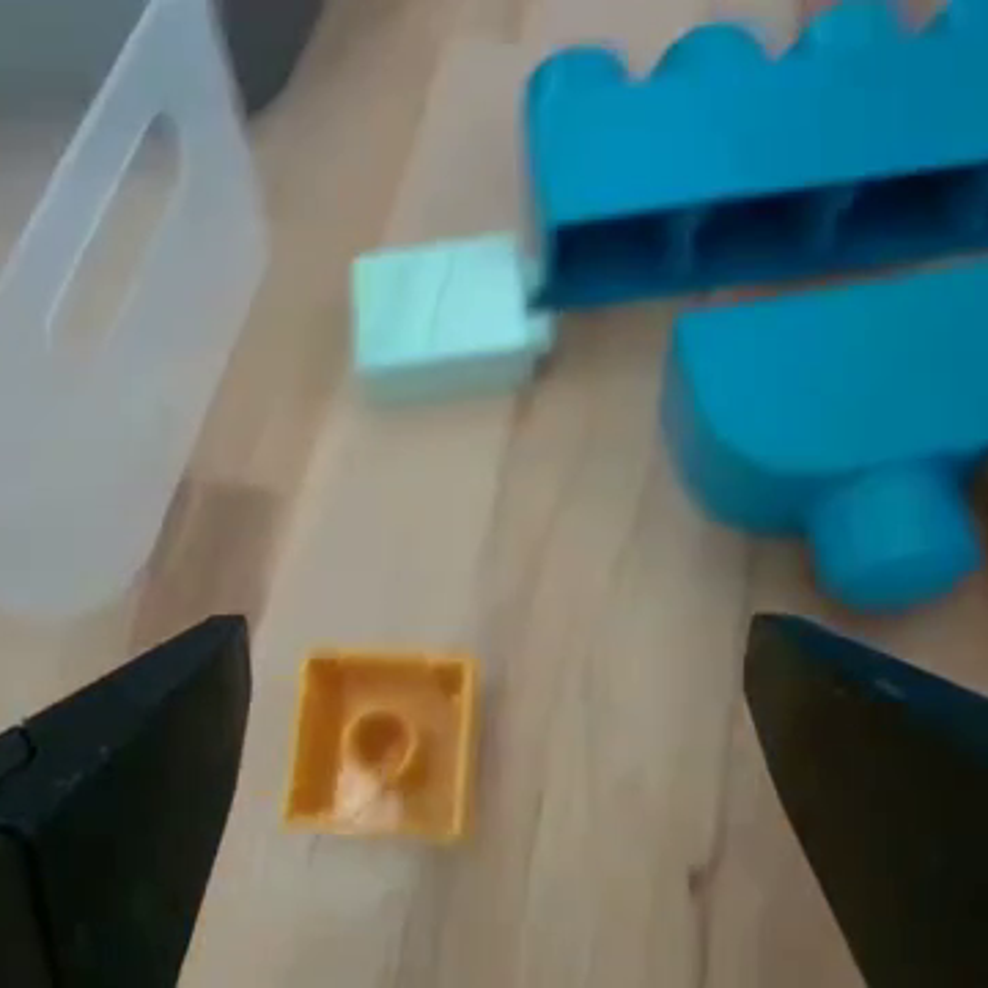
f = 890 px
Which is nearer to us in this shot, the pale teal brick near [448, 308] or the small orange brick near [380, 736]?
small orange brick
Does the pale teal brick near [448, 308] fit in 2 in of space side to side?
yes
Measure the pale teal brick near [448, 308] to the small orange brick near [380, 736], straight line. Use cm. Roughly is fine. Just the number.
10
